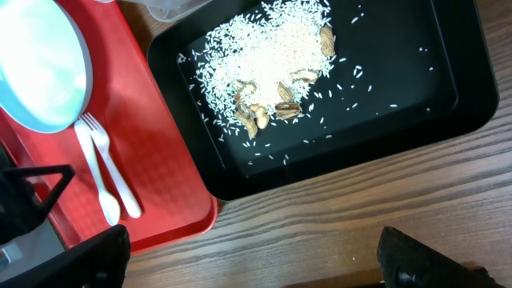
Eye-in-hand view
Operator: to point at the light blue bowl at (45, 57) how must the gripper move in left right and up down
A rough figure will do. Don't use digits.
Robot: left: twenty-eight centimetres, then up: three centimetres
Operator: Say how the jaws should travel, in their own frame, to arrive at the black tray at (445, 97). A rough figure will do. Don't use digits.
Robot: right: seventeen centimetres, then up: one centimetre, then forward: sixteen centimetres
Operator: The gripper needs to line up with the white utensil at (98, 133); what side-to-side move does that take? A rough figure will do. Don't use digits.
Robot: left: twenty-one centimetres
